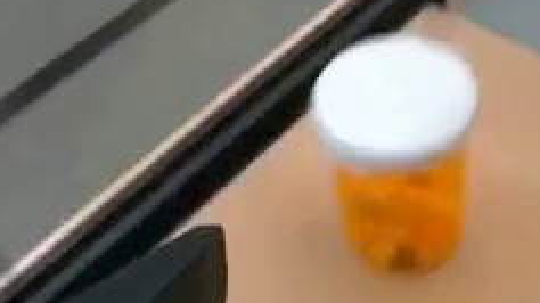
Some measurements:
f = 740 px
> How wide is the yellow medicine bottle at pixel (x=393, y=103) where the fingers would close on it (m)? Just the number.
0.037
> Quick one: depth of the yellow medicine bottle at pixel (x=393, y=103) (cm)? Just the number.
20.1
